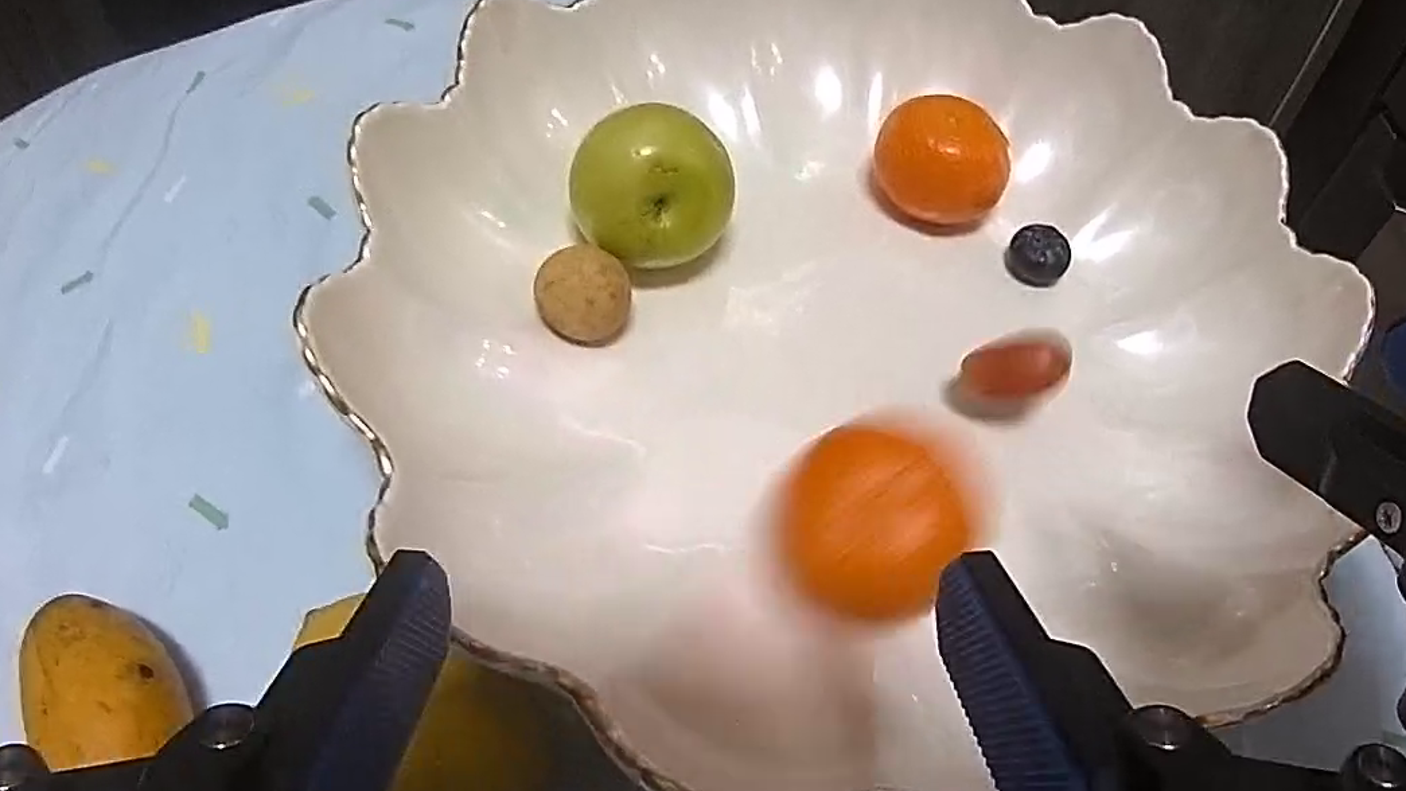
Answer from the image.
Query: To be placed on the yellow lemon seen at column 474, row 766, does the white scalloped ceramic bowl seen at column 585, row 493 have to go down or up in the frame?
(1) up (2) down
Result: (2) down
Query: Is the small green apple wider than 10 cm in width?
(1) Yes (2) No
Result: (2) No
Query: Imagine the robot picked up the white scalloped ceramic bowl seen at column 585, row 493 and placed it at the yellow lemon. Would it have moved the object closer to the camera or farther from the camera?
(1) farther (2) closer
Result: (2) closer
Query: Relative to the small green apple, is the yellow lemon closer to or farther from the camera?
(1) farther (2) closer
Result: (2) closer
